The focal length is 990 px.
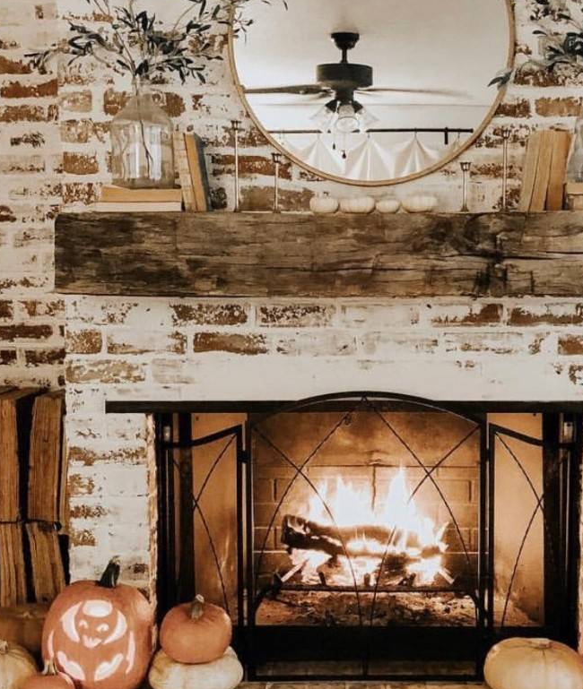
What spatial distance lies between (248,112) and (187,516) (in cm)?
109

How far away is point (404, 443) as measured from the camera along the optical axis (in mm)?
2719

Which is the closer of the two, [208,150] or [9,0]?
[208,150]

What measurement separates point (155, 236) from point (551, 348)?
3.30 ft

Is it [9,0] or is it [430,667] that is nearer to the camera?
[430,667]

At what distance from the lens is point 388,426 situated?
8.90 ft

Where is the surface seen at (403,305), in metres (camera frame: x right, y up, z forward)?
(0.28, 0.10, 2.46)

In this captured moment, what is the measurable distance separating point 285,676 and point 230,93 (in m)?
1.49

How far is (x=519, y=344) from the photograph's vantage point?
8.02 ft

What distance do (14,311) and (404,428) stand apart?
4.31 feet

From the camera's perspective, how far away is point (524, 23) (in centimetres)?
243

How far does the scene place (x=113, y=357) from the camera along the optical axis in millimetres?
2538

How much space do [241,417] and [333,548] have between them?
47 centimetres

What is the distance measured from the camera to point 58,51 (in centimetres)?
249

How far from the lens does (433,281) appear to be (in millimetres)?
2284

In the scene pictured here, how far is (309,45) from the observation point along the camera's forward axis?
246cm

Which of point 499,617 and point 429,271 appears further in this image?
point 499,617

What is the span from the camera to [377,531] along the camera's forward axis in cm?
277

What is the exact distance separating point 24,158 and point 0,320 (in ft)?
1.68

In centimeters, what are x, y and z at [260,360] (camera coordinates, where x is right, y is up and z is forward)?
(-8, -4, 251)

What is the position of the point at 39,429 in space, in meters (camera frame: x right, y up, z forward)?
(-0.71, -0.24, 2.85)
